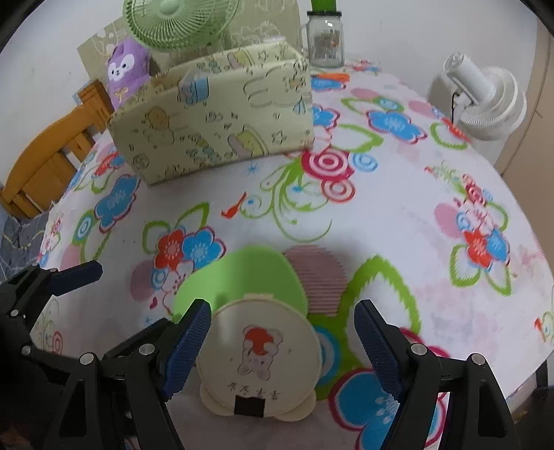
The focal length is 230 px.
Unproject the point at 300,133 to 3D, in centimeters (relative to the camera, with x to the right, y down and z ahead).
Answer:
(2.2, -8.9, 20.6)

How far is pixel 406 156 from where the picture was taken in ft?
0.69

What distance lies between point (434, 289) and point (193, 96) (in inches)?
9.44

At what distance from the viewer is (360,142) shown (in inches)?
8.98

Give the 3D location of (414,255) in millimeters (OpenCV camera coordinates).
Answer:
(104, 21, 148)

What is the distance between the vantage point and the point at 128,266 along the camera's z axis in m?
0.18

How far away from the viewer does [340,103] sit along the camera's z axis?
0.29 meters

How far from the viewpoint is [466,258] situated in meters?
0.14

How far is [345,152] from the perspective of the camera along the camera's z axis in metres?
0.22

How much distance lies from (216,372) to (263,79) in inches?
8.31

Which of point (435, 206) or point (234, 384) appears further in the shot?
point (435, 206)

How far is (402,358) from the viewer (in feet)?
0.21

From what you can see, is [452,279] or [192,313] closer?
[192,313]

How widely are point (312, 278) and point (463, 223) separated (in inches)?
5.93

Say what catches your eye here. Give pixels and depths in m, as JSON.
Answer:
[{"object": "floral tablecloth", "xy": [394, 226], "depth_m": 0.164}, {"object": "pale-green fabric box", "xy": [218, 115], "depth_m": 0.179}, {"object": "round cream cartoon-printed case", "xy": [257, 355], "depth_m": 0.111}]

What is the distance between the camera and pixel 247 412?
0.10m

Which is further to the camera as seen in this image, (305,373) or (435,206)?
(435,206)

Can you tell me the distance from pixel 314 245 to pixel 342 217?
0.03 meters
